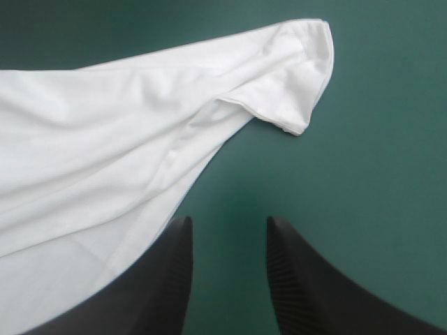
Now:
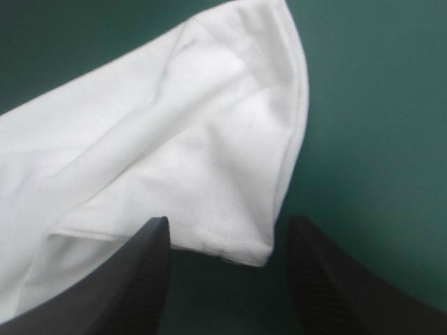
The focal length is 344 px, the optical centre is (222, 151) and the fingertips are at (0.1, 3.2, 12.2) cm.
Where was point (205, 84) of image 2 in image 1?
[285, 53]
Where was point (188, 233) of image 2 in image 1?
[272, 113]
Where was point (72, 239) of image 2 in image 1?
[223, 105]
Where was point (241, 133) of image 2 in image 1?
[303, 74]
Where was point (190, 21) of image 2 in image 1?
[284, 23]
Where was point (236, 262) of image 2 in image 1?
[290, 130]
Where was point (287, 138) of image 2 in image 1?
[324, 78]
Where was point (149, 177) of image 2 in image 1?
[258, 87]
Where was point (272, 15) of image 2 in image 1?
[322, 29]
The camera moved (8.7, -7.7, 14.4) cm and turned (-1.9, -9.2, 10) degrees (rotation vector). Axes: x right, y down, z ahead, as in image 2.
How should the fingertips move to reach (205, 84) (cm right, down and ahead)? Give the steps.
In image 1: (285, 53)
Lens distortion: small
With the camera's turn undone = (285, 53) rotated by (1.9, 9.2, -10) degrees = (325, 21)
Parallax in x = 325 - 205 = 120 px
Pixels from centre = 325 - 222 = 103 px
Depth = (focal length * move right - pixels from centre * move ahead) / parallax = (344 * 8.7 - 103 * 14.4) / 120 = (2992.8 - 1483.2) / 120 = 1509.6 / 120 = 12.6 cm
Right of the camera = (x - centre x) * depth / focal length = (205 - 222) * 12.6 / 344 = -0.6 cm
Down from the camera = (y - centre y) * depth / focal length = (84 - 151) * 12.6 / 344 = -2.5 cm
From the fingertips = (right, down, depth) - fingertips = (-0.6, -2.5, 12.6) - (0.1, 3.2, 12.2) = (-0.7, -5.7, 0.4) cm
Between the fingers? no
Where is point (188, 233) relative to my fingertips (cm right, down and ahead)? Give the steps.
In image 1: (272, 113)
Lens distortion: small
With the camera's turn undone = (272, 113) rotated by (1.9, 9.2, -10) degrees = (322, 86)
Parallax in y = 86 - 233 = -147 px
Pixels from centre = 86 - 151 = -65 px
Depth = (focal length * move down - pixels from centre * move ahead) / parallax = (344 * (-7.7) - (-65) * 14.4) / (-147) = (-2648.8 - (-936)) / (-147) = -1712.8 / (-147) = 11.7 cm
Right of the camera = (x - centre x) * depth / focal length = (188 - 222) * 11.7 / 344 = -1.2 cm
Down from the camera = (y - centre y) * depth / focal length = (233 - 151) * 11.7 / 344 = 2.8 cm
From the fingertips = (right, down, depth) - fingertips = (-1.2, 2.8, 11.7) - (0.1, 3.2, 12.2) = (-1.3, -0.4, -0.5) cm
Between the fingers? yes
